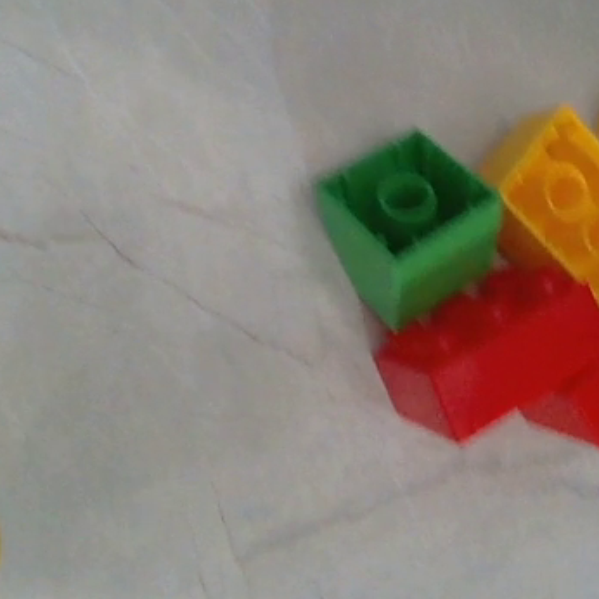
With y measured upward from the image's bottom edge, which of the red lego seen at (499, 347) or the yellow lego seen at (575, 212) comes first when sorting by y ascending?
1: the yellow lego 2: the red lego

2: the red lego

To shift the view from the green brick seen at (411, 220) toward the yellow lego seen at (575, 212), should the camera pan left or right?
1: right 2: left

1: right

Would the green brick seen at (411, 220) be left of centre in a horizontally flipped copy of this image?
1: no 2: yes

2: yes

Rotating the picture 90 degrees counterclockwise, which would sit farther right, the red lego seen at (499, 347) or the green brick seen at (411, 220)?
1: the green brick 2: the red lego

2: the red lego

